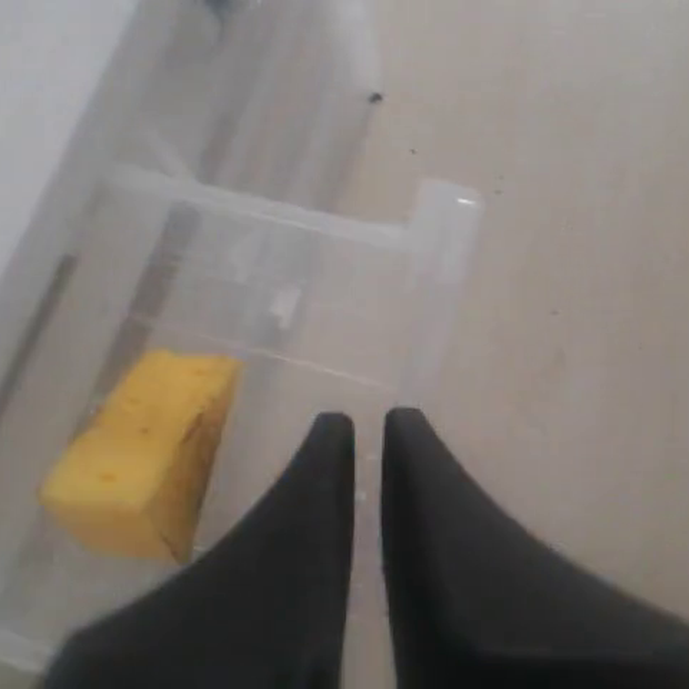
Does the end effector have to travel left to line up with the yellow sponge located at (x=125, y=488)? yes
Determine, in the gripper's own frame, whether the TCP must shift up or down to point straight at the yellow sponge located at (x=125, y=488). down
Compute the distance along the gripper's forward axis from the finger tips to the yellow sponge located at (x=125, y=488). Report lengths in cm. about 6.9 cm
